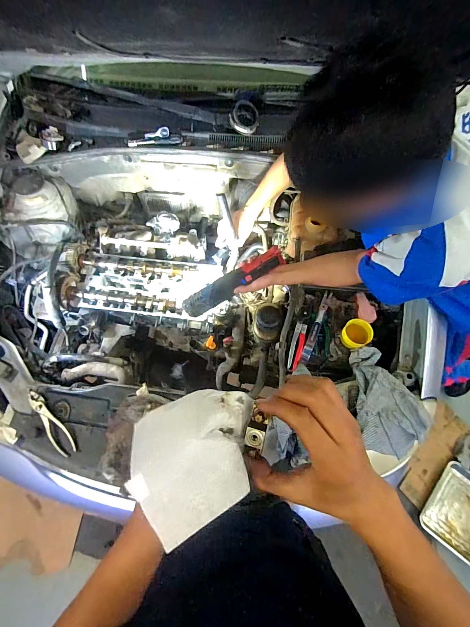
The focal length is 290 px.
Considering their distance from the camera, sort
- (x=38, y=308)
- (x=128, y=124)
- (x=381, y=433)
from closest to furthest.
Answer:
(x=381, y=433) < (x=128, y=124) < (x=38, y=308)

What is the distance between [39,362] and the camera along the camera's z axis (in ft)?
3.194

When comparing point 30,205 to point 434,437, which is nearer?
point 30,205

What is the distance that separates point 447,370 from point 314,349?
58.7 cm

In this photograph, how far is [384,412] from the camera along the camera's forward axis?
2.205 ft

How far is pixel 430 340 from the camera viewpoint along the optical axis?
2.360 ft

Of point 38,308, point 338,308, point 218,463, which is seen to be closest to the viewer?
point 218,463

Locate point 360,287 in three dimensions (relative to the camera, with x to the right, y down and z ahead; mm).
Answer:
(330, -68, 750)

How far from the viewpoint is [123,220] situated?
115.2 centimetres

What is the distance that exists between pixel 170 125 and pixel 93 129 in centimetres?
26.2

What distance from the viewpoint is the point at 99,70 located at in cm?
100.8

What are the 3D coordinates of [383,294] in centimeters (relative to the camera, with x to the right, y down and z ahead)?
(33.2, -4.2, 64.0)

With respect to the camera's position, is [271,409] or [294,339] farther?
[294,339]

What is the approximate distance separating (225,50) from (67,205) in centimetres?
69.2

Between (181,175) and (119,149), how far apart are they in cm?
24.9

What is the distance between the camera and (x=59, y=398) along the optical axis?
764 millimetres

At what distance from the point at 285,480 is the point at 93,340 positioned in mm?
957

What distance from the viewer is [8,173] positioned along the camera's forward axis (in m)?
0.958

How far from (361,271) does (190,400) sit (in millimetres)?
576

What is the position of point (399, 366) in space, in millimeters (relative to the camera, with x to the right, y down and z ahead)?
(434, 141, 758)

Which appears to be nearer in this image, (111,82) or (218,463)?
(218,463)

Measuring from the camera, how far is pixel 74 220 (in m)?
1.026

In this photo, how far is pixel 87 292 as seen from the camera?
0.919 metres
